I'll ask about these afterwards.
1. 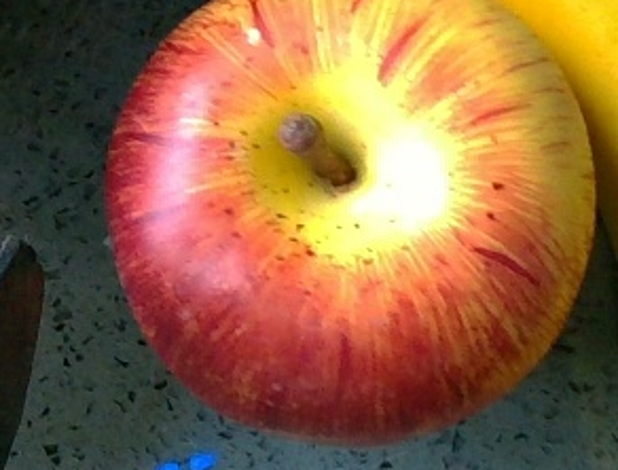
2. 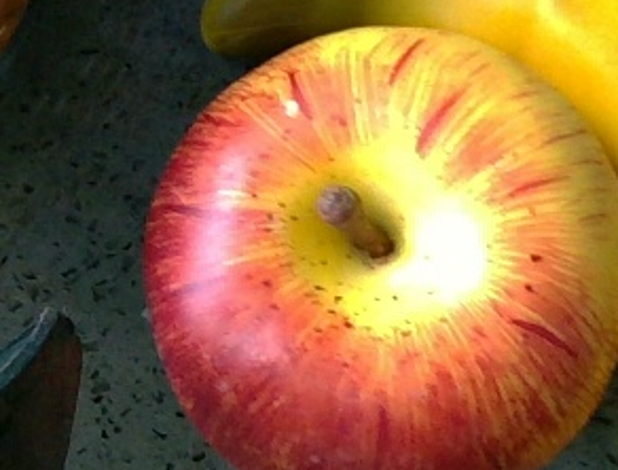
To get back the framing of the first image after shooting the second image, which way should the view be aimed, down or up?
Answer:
down
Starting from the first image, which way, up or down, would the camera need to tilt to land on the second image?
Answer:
up
